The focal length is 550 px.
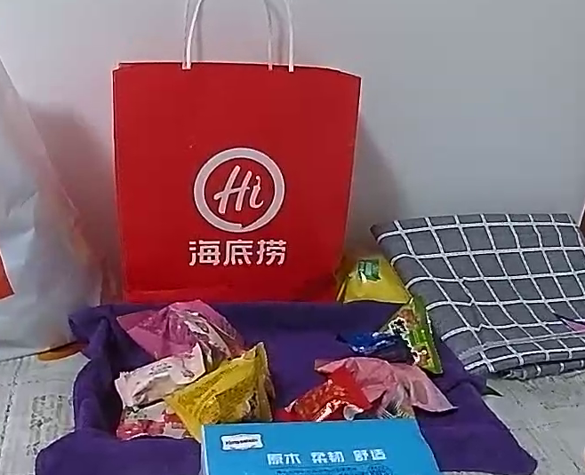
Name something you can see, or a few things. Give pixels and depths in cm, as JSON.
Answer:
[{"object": "purple cloth", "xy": [106, 465], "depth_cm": 34.1}]

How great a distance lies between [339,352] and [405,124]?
0.30 meters

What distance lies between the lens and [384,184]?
2.254 feet

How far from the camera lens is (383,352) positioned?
1.571ft

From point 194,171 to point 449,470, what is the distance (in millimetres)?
343

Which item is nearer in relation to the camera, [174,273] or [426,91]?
[174,273]

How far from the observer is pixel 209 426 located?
1.134 ft

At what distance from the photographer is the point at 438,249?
65.6 centimetres

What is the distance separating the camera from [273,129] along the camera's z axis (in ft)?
1.66

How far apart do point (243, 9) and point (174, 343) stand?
36.2 centimetres

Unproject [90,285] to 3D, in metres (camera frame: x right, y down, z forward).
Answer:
(-0.201, 0.042, 0.520)

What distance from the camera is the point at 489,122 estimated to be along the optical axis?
0.69 meters

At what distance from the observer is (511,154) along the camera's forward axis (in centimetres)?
72.2

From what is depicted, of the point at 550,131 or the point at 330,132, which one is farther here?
the point at 550,131

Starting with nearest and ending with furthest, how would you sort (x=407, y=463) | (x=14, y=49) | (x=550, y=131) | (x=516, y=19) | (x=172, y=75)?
(x=407, y=463) < (x=172, y=75) < (x=14, y=49) < (x=516, y=19) < (x=550, y=131)

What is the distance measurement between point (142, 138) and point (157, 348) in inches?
7.45

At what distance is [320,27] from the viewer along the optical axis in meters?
0.59

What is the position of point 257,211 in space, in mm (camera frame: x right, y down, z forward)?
(-33, -25, 529)
